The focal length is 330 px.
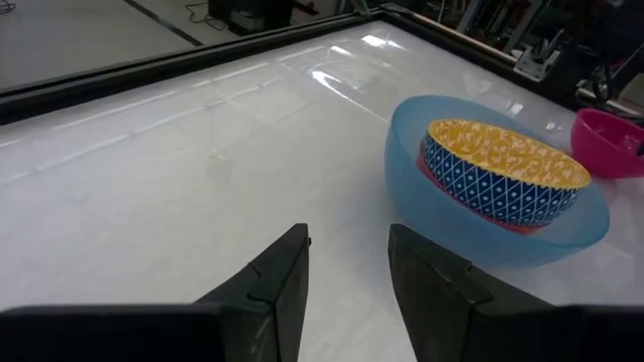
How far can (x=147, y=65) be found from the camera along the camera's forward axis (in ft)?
1.072

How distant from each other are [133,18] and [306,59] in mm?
2514

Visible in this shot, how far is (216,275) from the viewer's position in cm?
20.3

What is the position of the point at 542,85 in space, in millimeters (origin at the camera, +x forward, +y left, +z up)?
(564, -382, 172)

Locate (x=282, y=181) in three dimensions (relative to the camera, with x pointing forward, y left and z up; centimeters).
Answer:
(27.3, 3.5, 0.3)

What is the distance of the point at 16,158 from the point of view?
22.8 cm

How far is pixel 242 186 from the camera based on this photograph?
26.0cm

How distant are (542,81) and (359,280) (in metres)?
0.549

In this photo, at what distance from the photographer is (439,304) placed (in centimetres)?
7.1

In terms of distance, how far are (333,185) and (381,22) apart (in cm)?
50.2

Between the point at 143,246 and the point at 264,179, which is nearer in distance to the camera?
the point at 143,246

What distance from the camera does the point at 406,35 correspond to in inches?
24.77

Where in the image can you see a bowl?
(500,167)

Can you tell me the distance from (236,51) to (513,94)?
453mm

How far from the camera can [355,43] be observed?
53.3 centimetres

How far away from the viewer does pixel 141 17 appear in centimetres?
235.2

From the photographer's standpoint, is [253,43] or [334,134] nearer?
[334,134]

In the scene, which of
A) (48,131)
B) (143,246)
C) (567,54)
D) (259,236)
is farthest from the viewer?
(567,54)
